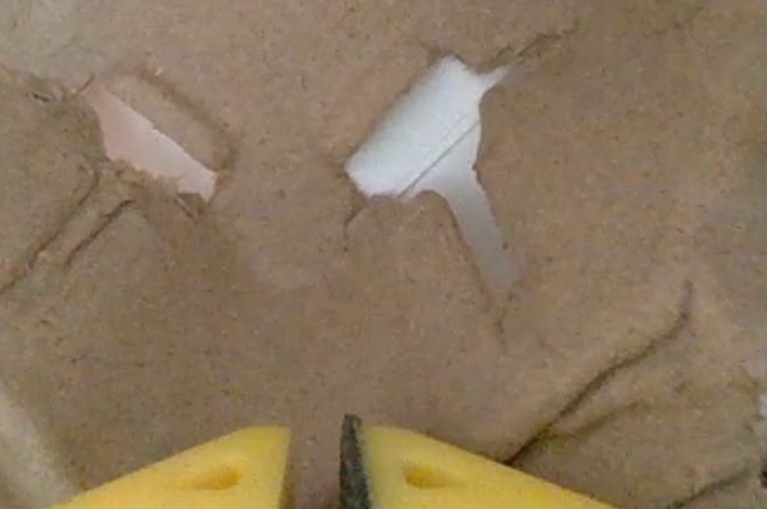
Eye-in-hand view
Question: Compute the x-y correction (gripper frame, no approach) needed to point the gripper at the brown pulp cup carrier near <272, 29>. No need to be exact.
Answer: Correction is 6 millimetres left and 30 millimetres up.

Question: What advance is still needed to bring the fingertips level with the brown pulp cup carrier near <272, 29>? No need to be exact.
Answer: Around 46 millimetres forward.

